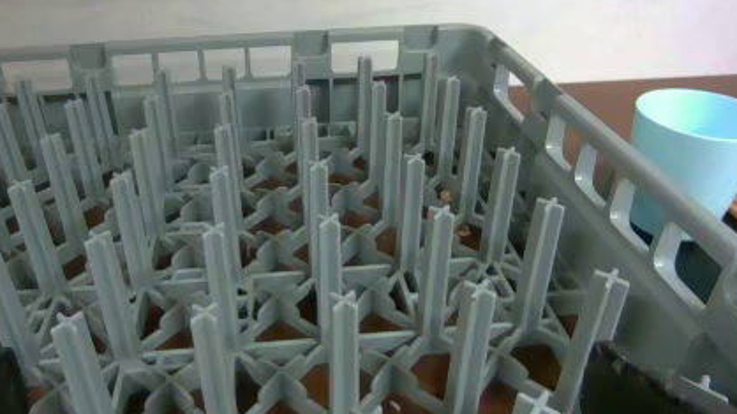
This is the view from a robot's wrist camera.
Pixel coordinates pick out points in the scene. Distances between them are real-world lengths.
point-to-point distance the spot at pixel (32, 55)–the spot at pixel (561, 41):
52.2 cm.
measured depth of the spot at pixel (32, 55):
44.4 cm.
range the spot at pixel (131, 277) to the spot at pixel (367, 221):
16.3 cm.
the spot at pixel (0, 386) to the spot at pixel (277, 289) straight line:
25.3 cm.
